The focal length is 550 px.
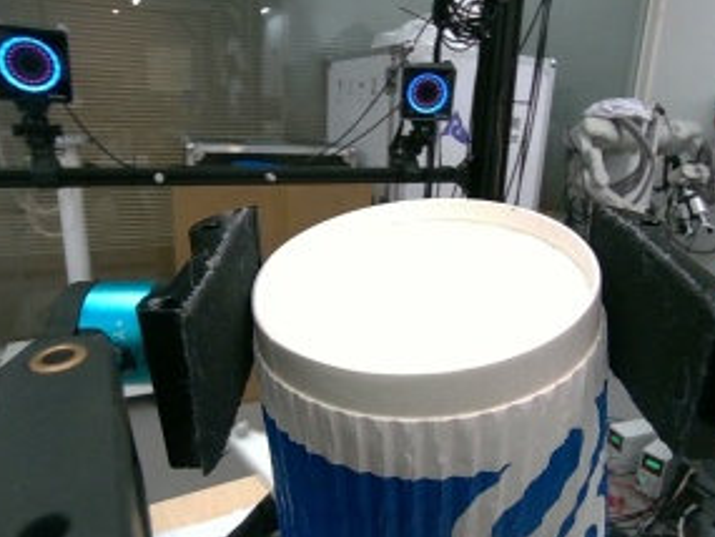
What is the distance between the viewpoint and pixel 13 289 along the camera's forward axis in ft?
7.58

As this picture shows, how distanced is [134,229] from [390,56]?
1.25 m

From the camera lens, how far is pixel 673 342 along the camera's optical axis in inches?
3.14

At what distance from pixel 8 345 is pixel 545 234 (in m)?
2.75

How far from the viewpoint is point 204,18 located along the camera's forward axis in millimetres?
2172

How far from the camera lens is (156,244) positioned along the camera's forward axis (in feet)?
7.69

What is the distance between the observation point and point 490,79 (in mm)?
1373

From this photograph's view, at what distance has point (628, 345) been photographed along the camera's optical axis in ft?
0.30

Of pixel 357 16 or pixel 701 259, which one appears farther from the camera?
pixel 701 259

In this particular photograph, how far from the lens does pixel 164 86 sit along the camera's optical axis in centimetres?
217.2

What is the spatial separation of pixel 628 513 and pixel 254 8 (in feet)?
7.49

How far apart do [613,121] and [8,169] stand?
2.61m

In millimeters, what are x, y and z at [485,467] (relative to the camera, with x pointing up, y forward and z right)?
(-28, 77, 18)

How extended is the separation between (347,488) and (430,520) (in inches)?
0.51

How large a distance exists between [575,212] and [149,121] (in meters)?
2.25

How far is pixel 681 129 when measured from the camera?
2.86 meters

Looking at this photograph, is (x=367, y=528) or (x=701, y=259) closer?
(x=367, y=528)

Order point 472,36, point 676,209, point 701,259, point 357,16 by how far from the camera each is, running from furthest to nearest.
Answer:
1. point 701,259
2. point 676,209
3. point 357,16
4. point 472,36

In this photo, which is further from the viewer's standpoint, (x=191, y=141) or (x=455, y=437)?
(x=191, y=141)

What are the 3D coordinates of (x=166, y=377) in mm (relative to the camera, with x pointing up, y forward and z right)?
(-15, 76, -26)

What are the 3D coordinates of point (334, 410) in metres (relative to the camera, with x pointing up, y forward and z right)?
(-0.020, 0.078, -0.003)

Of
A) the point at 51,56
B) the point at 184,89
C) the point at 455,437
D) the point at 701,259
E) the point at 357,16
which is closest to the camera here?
the point at 455,437

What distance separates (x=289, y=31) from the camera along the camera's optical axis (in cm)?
232.8
